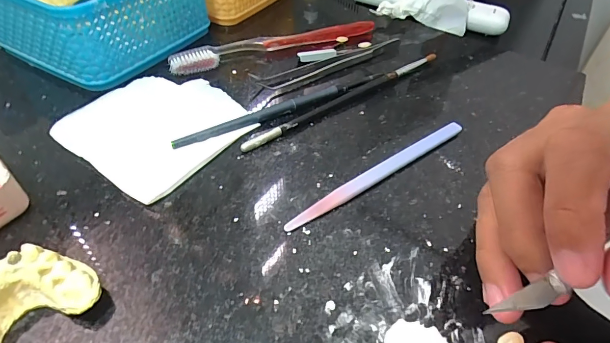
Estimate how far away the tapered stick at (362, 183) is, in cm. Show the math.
Opposite edges: (284, 229), (458, 125)
Actual size across the view ≈ 12.2 cm
Size in pixels = √((458 − 284)² + (229 − 125)²) = 203 px
Focal length ≈ 370 px
Depth = focal length × actual size / size in pixels = 370 × 12.2 / 203 = 22.2 cm
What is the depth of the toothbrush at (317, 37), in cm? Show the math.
Opposite edges: (169, 66), (373, 22)
Actual size across the view ≈ 18.1 cm
Size in pixels = √((373 − 169)² + (66 − 22)²) = 209 px
Depth = focal length × actual size / size in pixels = 370 × 18.1 / 209 = 32.0 cm
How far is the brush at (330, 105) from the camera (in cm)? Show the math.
Opposite edges: (240, 149), (432, 53)
Actual size across the view ≈ 15.9 cm
Size in pixels = √((432 − 240)² + (149 − 53)²) = 215 px
Depth = focal length × actual size / size in pixels = 370 × 15.9 / 215 = 27.4 cm
